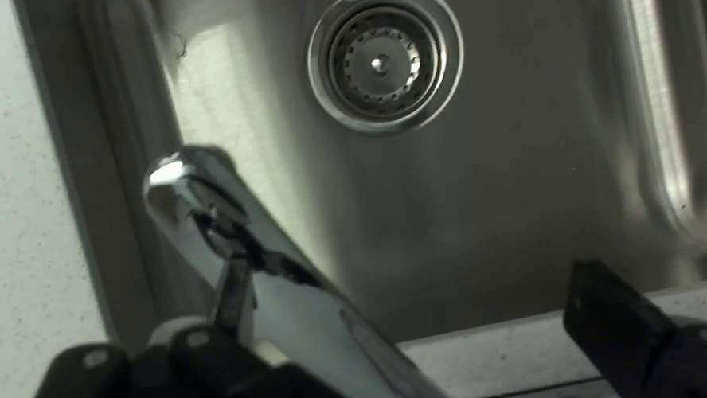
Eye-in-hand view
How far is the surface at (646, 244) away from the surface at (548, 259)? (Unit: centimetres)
6.5
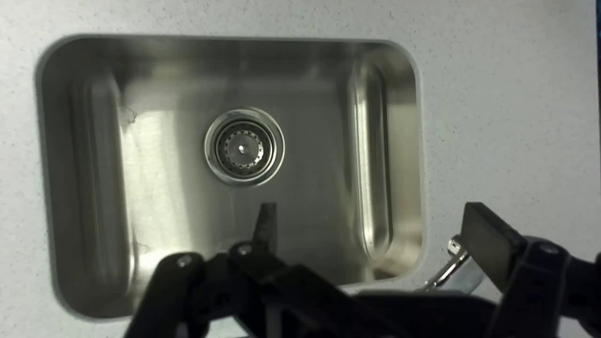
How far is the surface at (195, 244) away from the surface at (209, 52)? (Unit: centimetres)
26.2
